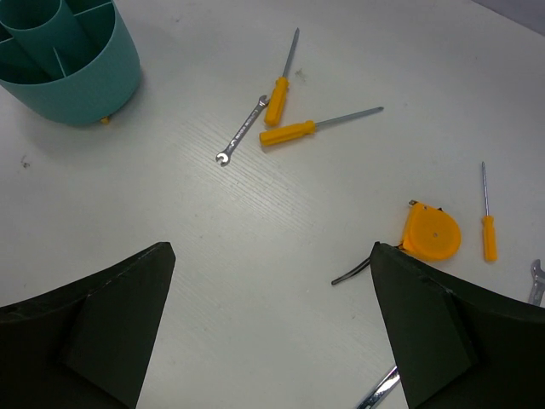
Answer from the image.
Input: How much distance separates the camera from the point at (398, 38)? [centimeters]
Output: 45.8cm.
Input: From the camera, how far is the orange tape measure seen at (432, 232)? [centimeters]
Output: Its depth is about 35.2cm.
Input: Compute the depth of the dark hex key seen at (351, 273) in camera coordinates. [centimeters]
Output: 35.6cm or so.
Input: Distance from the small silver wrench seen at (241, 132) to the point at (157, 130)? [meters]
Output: The distance is about 0.103m.
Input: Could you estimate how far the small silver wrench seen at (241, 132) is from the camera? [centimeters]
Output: About 40.9cm from the camera.
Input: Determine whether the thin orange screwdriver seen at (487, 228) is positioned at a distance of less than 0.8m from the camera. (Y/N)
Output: Y.
